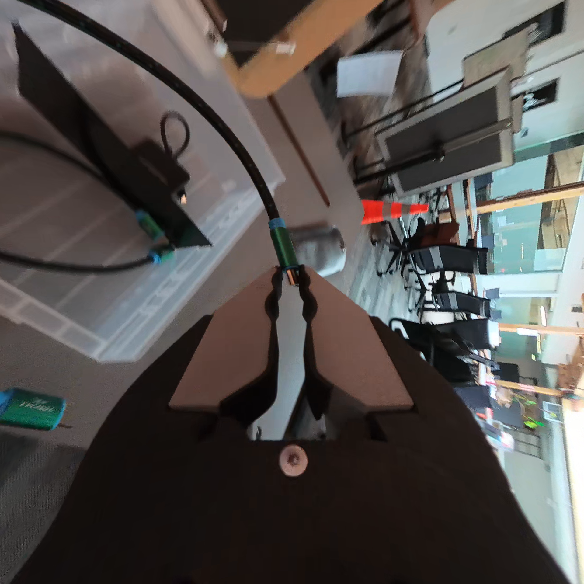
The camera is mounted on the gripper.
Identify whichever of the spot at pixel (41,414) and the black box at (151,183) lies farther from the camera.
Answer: The black box at (151,183)
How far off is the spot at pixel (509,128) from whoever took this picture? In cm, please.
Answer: 61.6 centimeters
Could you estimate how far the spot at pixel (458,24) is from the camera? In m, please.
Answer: 4.348 meters
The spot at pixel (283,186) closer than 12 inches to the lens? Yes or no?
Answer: No
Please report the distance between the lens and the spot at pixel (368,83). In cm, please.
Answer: 192.4 centimeters
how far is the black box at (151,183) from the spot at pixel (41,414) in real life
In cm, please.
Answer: 21.5 centimeters
